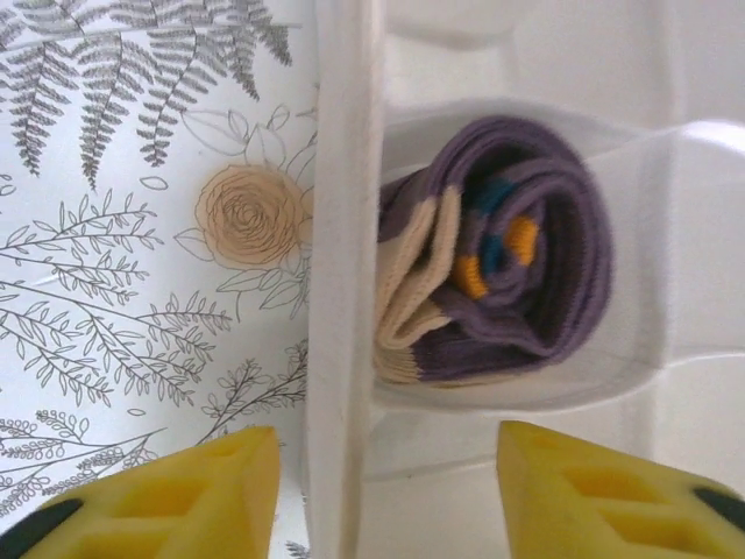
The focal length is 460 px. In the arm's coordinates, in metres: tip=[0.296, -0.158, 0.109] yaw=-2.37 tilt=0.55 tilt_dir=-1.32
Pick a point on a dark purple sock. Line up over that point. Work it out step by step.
Dark purple sock: pixel (501, 250)
Where the gripper would land: (316, 370)
Gap right in the image ~ 0.029 m
Gap up in the image ~ 0.041 m
Image right, in the arm's axes = (cos(yaw), sin(yaw)) = (cos(-2.37), sin(-2.37)) = (-0.717, -0.697)
Image up, in the arm's axes = (-sin(yaw), cos(yaw)) = (0.697, -0.717)
Move = gap right * image right + gap up * image up = 0.029 * (-0.717, -0.697) + 0.041 * (0.697, -0.717) = (0.008, -0.050) m
Goal = tip + move = (0.296, -0.158) + (0.008, -0.050) = (0.304, -0.208) m
Distance to move = sqrt(0.008**2 + (-0.050)**2) = 0.051 m
Lined up to begin with (within 0.02 m)? 0.051 >= 0.02, so no
